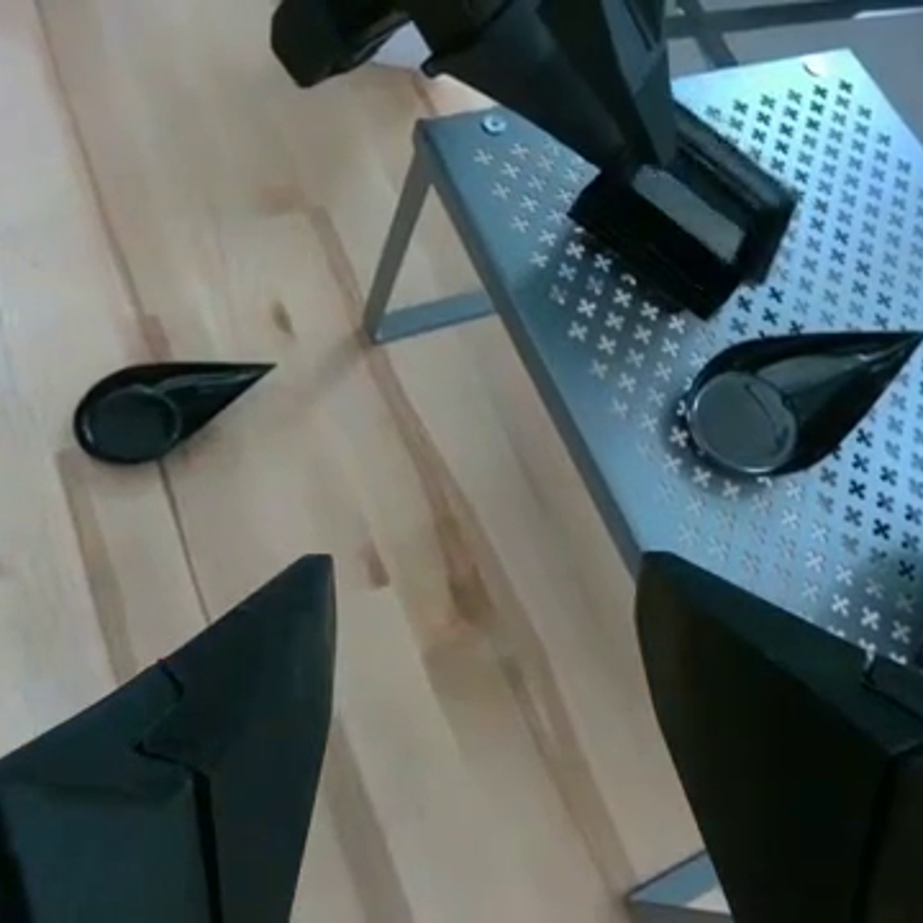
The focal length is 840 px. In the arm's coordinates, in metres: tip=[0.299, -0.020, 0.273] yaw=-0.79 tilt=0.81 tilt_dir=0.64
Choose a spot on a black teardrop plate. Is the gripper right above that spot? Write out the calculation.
Black teardrop plate: pixel (149, 406)
Going straight down, the gripper lands at: (350, 770)
Error right in the image: about -0.105 m
Error up in the image: about 0.161 m
Image right, in the arm's axes = (cos(yaw), sin(yaw)) = (cos(-0.79), sin(-0.79)) = (0.704, -0.710)
Image up, in the arm's axes = (-sin(yaw), cos(yaw)) = (0.710, 0.704)
Move = error right * image right + error up * image up = -0.105 * (0.704, -0.710) + 0.161 * (0.710, 0.704) = (0.040, 0.188) m
Goal = tip + move = (0.299, -0.020) + (0.040, 0.188) = (0.339, 0.168) m
Length of the move = sqrt(0.040^2 + 0.188^2) = 0.192 m
Lined up (within 0.02 m)? 0.192 >= 0.02, so no
